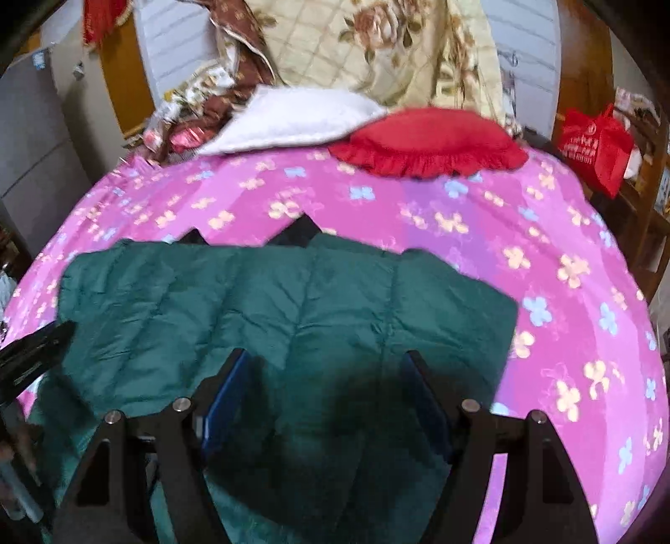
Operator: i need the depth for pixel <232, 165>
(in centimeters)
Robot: approx. 47.3 cm
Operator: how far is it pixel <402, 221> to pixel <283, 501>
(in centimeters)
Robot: approx. 29.2 cm
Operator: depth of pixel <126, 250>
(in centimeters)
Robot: approx. 19.6 cm
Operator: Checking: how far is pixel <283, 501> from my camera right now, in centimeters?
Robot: approx. 8.0 cm
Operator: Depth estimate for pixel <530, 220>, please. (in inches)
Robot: approx. 10.6 in
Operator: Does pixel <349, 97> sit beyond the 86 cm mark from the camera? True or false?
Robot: false
